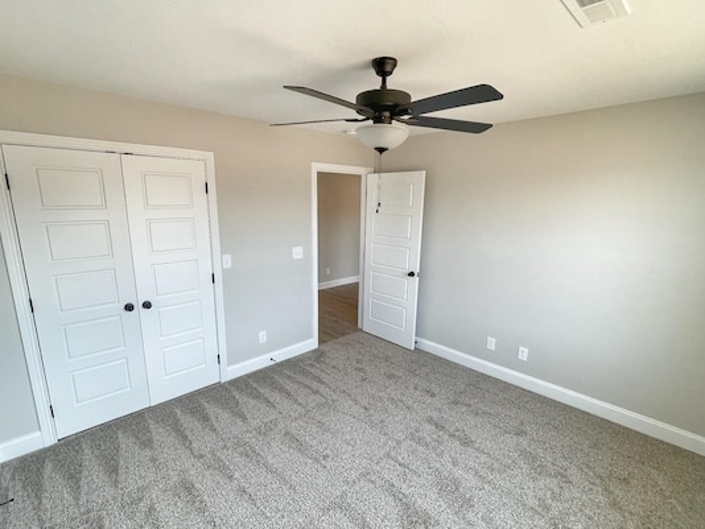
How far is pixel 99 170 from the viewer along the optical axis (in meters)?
2.33

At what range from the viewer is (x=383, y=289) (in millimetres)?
4145

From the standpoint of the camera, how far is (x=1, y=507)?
1.82 meters

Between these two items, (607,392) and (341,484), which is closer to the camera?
(341,484)

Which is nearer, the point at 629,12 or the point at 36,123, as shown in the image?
the point at 629,12

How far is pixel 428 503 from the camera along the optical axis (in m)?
1.92

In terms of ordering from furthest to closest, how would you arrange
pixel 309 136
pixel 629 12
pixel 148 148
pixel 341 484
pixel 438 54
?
pixel 309 136 > pixel 148 148 > pixel 341 484 > pixel 438 54 > pixel 629 12

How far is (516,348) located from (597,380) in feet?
2.12

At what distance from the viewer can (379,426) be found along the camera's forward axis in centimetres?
259

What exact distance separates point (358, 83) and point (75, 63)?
1566 millimetres

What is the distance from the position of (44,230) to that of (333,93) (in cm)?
211

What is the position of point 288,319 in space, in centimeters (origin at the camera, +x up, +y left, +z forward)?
(-62, 71, 368)

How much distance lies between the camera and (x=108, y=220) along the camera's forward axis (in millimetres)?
2401

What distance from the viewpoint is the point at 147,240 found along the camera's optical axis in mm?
2604

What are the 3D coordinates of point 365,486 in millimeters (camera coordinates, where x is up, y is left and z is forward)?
(-1365, -76, 2028)

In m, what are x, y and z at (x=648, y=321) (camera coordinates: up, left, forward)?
(-0.43, -2.20, 2.52)

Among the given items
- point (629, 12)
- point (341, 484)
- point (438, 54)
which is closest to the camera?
point (629, 12)

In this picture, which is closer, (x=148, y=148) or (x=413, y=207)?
(x=148, y=148)

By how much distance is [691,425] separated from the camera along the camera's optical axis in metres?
2.42

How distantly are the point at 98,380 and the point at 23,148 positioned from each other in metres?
1.67

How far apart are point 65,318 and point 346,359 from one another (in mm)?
2473

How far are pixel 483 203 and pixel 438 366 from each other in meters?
1.74

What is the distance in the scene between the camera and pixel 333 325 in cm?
469
